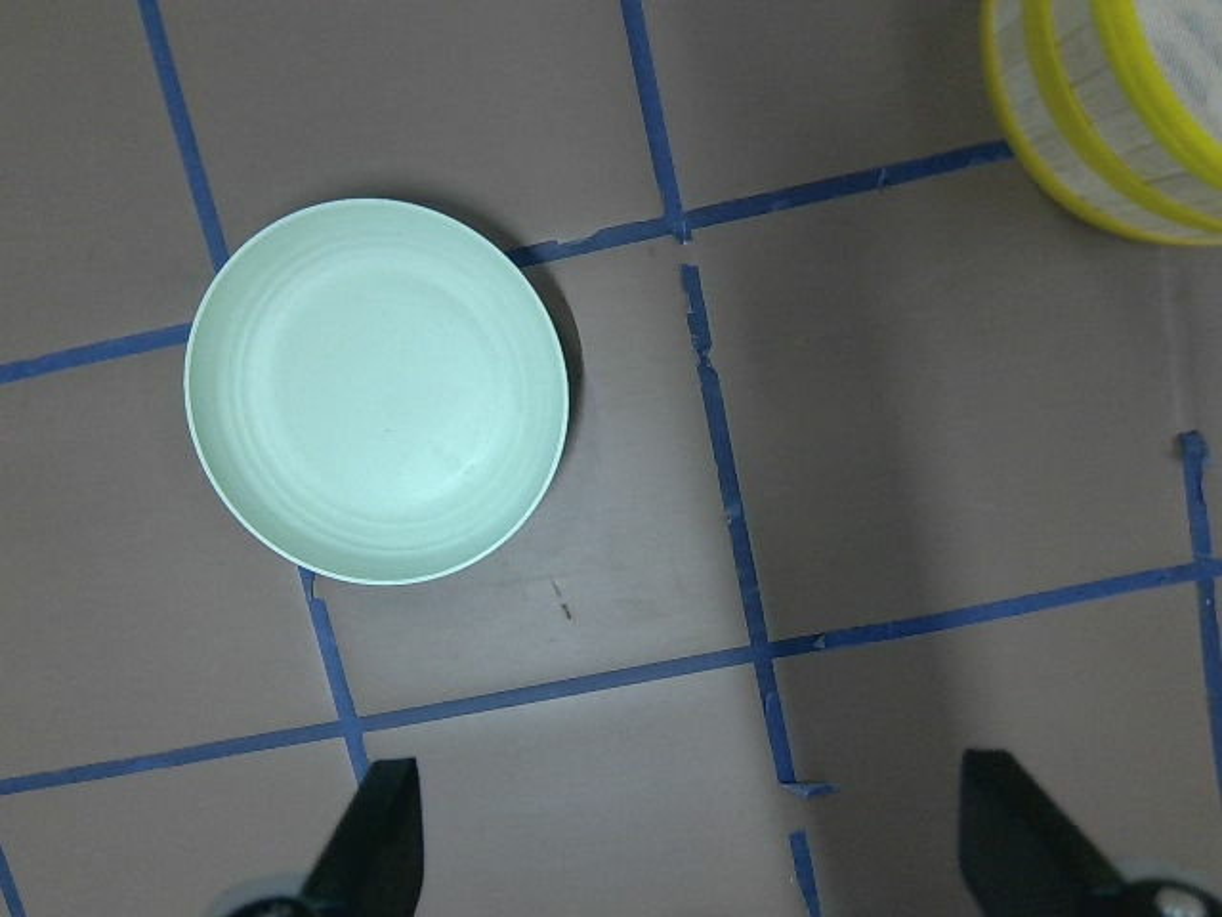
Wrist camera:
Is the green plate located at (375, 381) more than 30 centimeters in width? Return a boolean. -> false
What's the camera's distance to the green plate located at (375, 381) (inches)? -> 18.8 inches
